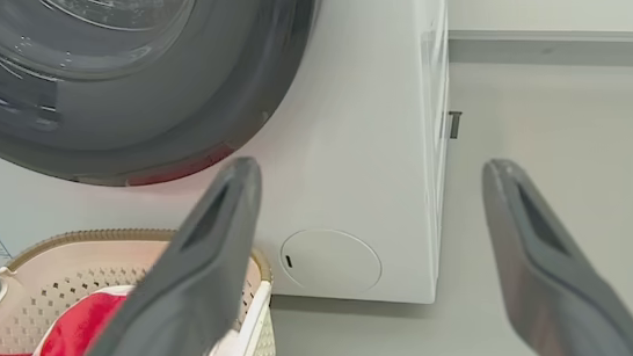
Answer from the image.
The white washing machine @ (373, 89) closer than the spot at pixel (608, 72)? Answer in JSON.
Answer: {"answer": true}
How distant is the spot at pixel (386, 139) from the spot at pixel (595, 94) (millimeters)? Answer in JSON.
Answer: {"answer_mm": 641}
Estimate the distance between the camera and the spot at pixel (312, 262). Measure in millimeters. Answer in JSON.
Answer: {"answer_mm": 598}
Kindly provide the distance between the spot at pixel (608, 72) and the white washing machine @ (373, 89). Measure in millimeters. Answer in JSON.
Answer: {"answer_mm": 744}
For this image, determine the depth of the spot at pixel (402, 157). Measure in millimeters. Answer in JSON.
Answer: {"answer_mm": 492}
